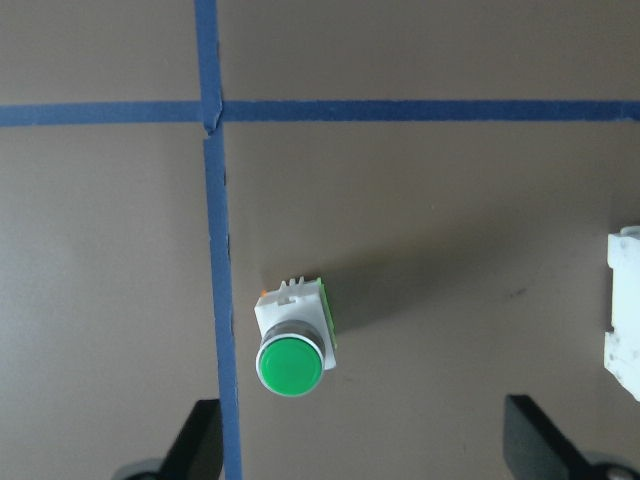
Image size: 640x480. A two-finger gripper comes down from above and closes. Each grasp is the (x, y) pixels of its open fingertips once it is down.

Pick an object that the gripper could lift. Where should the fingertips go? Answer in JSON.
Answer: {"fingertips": [[246, 346], [348, 318]]}

